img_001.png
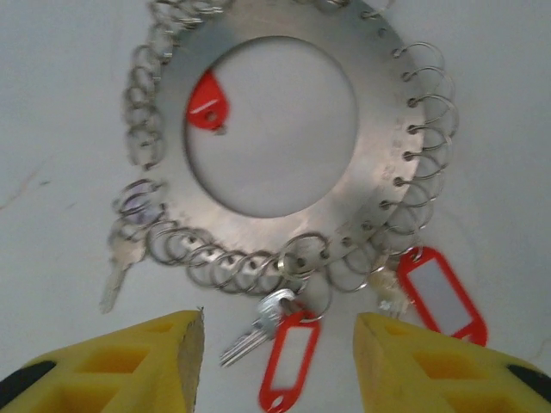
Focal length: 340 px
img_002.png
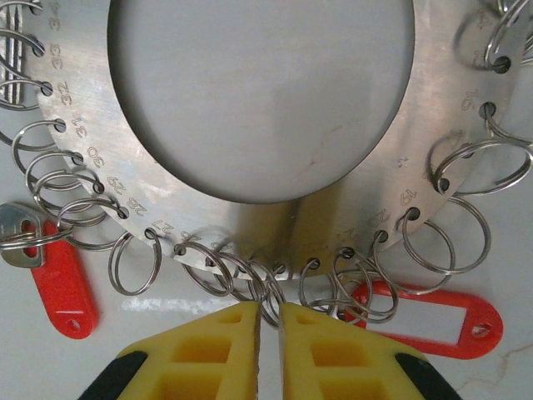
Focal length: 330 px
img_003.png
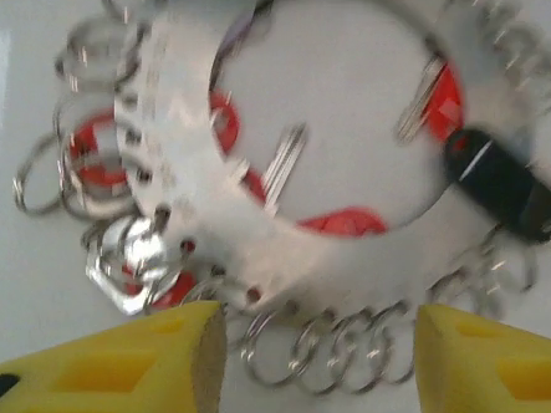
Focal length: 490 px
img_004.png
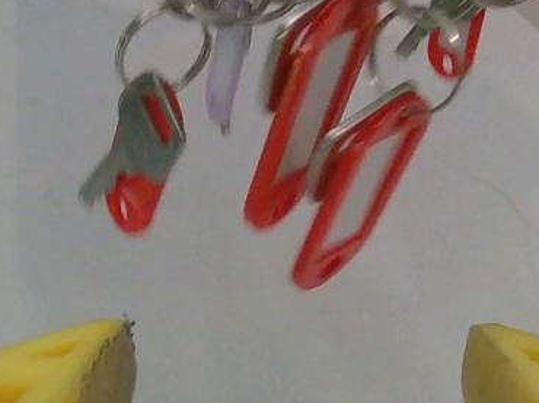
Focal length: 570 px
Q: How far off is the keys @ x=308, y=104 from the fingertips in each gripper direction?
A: right 0.1 cm, then up 3.8 cm, then forward 1.4 cm
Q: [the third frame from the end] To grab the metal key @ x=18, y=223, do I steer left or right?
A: left
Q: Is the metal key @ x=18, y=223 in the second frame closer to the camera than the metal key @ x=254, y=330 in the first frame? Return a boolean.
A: true
